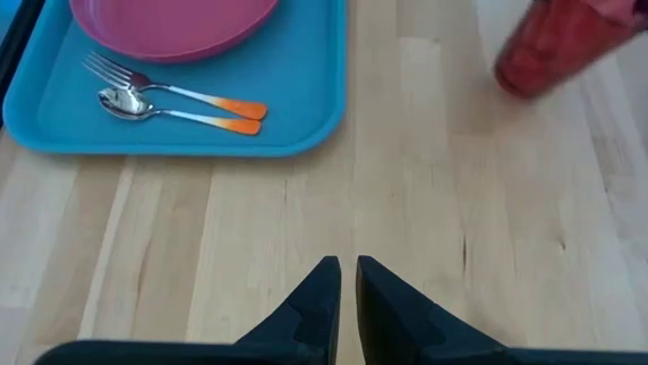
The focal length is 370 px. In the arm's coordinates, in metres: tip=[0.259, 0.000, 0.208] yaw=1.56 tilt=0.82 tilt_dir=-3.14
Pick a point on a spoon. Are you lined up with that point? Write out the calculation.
Spoon: at (172, 113)
Going straight down, the gripper lands at: (328, 349)
Gap right in the picture: about -0.159 m
Gap up in the picture: about 0.229 m
Picture right, in the arm's axes = (cos(yaw), sin(yaw)) = (cos(1.56), sin(1.56)) = (0.011, 1.000)
Picture up, in the arm's axes = (-sin(yaw), cos(yaw)) = (-1.000, 0.011)
Move = gap right * picture right + gap up * picture up = -0.159 * (0.011, 1.000) + 0.229 * (-1.000, 0.011) = (-0.231, -0.156) m
Target = tip + move = (0.259, 0.000) + (-0.231, -0.156) = (0.028, -0.156) m
Length of the move = sqrt((-0.231)^2 + (-0.156)^2) = 0.279 m
Lined up (within 0.02 m)? 0.279 >= 0.02, so no
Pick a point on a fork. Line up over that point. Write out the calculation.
Fork: at (161, 86)
Going straight down, the gripper lands at: (328, 349)
Gap right in the picture: about -0.178 m
Gap up in the picture: about 0.266 m
Picture right, in the arm's axes = (cos(yaw), sin(yaw)) = (cos(1.56), sin(1.56)) = (0.011, 1.000)
Picture up, in the arm's axes = (-sin(yaw), cos(yaw)) = (-1.000, 0.011)
Move = gap right * picture right + gap up * picture up = -0.178 * (0.011, 1.000) + 0.266 * (-1.000, 0.011) = (-0.268, -0.175) m
Target = tip + move = (0.259, 0.000) + (-0.268, -0.175) = (-0.009, -0.175) m
Length of the move = sqrt((-0.268)^2 + (-0.175)^2) = 0.320 m
Lined up before moving (within 0.02 m)? 0.320 >= 0.02, so no
